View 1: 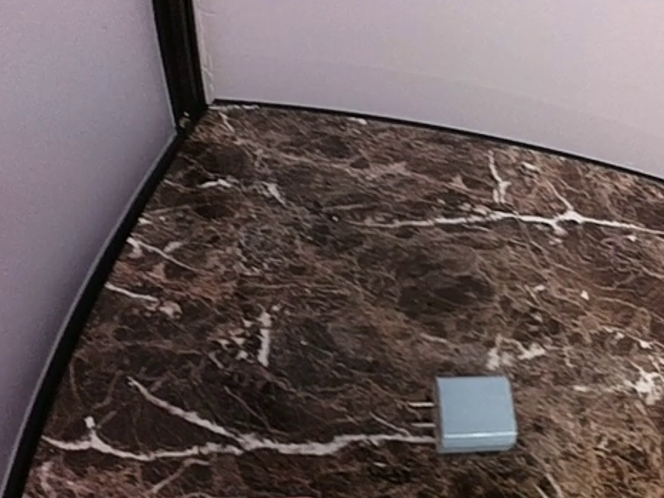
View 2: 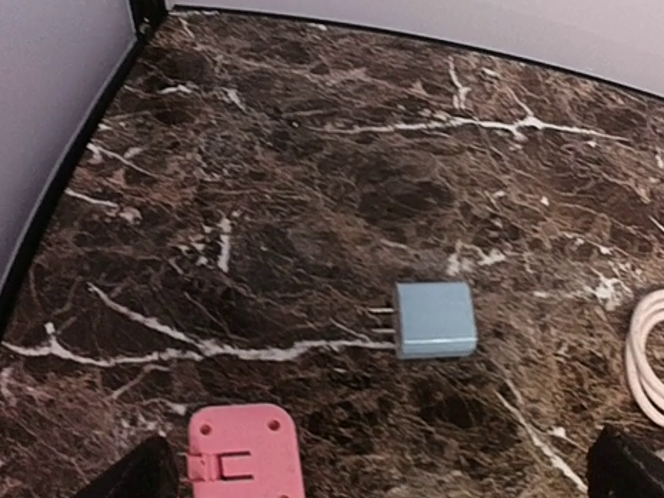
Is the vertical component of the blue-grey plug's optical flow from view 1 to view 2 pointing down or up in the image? up
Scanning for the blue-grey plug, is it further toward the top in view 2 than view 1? yes
